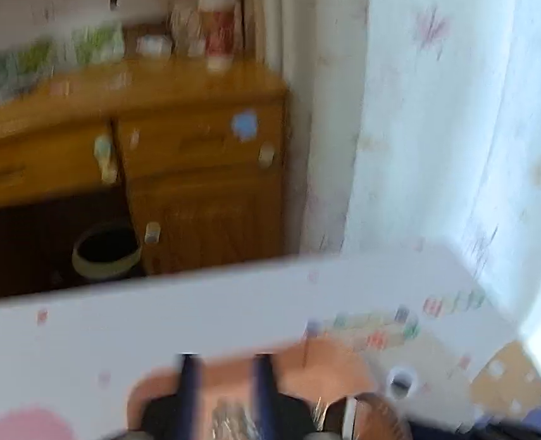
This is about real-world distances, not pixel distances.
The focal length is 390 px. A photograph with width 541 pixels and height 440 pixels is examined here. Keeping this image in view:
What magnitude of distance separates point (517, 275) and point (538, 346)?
7.8 centimetres

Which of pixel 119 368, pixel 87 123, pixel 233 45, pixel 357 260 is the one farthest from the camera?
pixel 233 45

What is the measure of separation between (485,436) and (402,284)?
0.24 metres

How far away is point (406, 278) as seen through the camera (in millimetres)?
412

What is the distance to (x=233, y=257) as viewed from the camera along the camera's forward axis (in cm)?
94.2

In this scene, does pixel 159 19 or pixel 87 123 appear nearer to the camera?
pixel 87 123

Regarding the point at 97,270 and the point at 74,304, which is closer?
the point at 74,304

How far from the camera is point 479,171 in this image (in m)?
0.40

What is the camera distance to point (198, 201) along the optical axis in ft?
2.72

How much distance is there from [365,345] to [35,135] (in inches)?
27.00

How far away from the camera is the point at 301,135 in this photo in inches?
30.45

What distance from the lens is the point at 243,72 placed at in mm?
823

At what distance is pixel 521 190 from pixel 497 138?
6.2 cm

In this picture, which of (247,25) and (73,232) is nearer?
(247,25)

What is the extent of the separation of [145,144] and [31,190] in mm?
269

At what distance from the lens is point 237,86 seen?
737 millimetres

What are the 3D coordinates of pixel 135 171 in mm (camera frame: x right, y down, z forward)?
(-269, -102, 753)

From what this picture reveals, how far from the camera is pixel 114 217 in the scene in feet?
3.85

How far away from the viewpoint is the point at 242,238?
91.5 centimetres

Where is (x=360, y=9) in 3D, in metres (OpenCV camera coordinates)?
(0.128, -0.284, 0.462)

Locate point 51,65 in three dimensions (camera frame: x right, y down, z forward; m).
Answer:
(-0.665, -0.514, 1.023)

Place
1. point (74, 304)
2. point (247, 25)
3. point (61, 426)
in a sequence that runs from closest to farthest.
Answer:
1. point (61, 426)
2. point (74, 304)
3. point (247, 25)

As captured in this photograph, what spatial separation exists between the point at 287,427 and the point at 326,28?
58.2 centimetres
